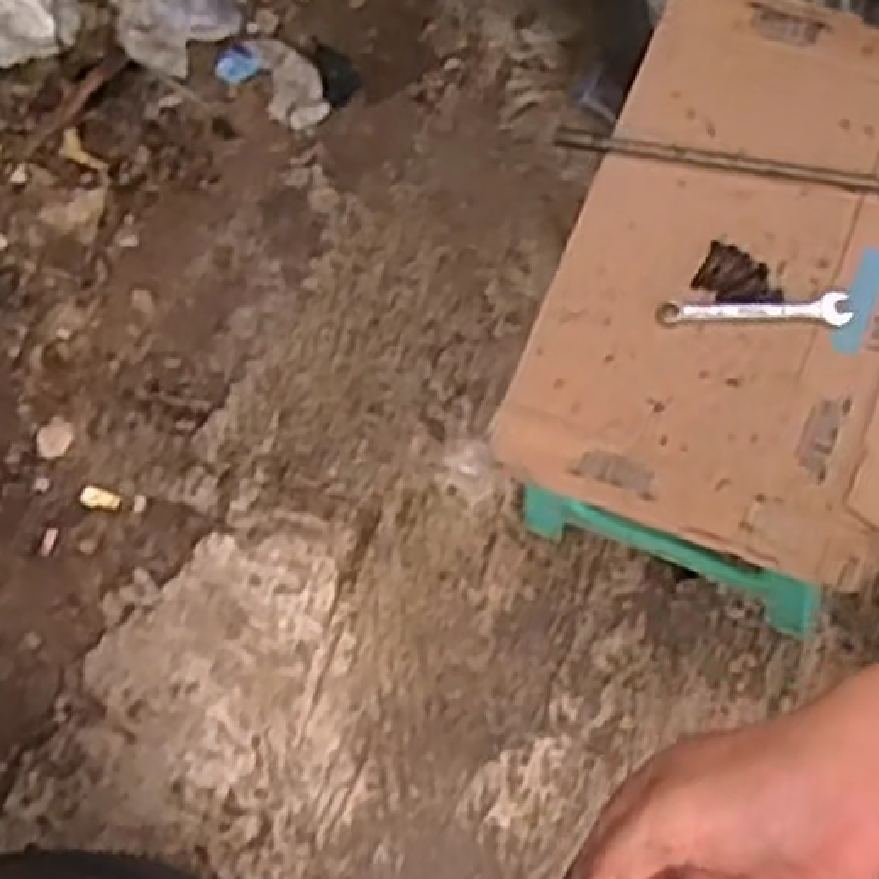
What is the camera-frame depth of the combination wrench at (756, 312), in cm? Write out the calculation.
Edges: (661, 321), (852, 309)
Real size across the view ≈ 14.3 cm
Apparent size = √((852 − 661)² + (321 − 309)²) = 191 px
Focal length ≈ 1320 px
Distance = focal length × real size ÷ apparent size = 1320 × 14.3 ÷ 191 = 98.8 cm
